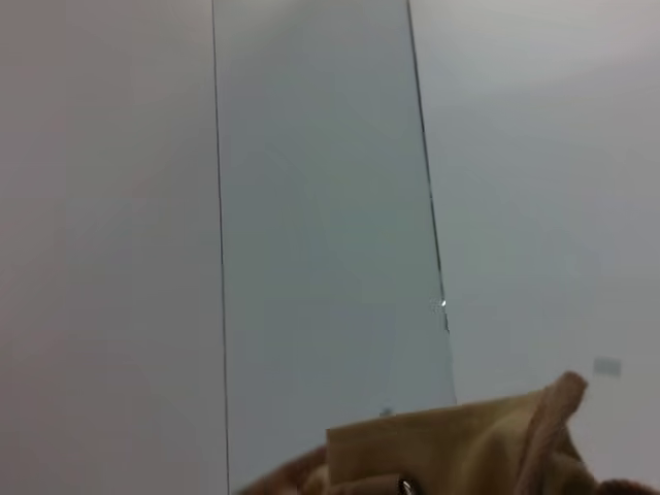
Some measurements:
point (569, 92) distance from viewpoint: 864 mm.
point (641, 353) distance from viewpoint: 767 mm.
point (592, 87) distance from viewpoint: 847 mm.
point (462, 200) distance from viewpoint: 935 mm.
point (405, 162) distance from viewpoint: 928 mm.
point (528, 55) distance from viewpoint: 907 mm.
3D distance between point (569, 92) and point (528, 55): 88 mm.
estimated depth of point (300, 26): 800 mm.
